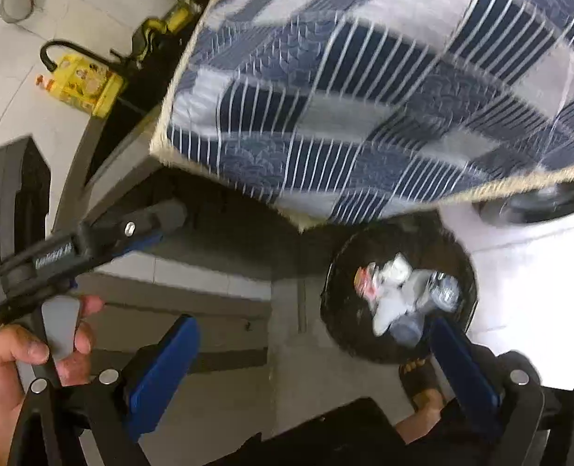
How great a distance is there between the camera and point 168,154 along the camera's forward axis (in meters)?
0.287

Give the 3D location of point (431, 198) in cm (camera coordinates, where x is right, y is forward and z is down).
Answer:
(19.9, 36.0, -4.9)

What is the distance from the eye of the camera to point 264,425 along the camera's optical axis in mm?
991

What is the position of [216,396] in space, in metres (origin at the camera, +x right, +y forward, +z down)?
(-0.253, 0.844, 0.553)

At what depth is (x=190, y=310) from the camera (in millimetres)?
860

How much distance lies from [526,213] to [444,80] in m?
0.463

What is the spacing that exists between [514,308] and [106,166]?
3.569ft

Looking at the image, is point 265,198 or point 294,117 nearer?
point 294,117

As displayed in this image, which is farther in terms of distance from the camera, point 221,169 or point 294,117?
point 221,169

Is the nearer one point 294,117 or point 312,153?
point 294,117

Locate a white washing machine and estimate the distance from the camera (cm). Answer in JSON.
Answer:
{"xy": [548, 229], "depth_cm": 62.5}

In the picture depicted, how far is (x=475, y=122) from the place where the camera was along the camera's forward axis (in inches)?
8.54

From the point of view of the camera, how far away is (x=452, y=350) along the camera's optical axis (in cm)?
8.4

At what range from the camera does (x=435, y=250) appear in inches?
17.21

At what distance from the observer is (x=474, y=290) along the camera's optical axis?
334mm

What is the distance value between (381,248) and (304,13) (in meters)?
0.410

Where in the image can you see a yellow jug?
(83, 85)

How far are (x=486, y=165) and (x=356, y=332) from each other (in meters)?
0.342

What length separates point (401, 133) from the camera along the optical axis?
26.4cm
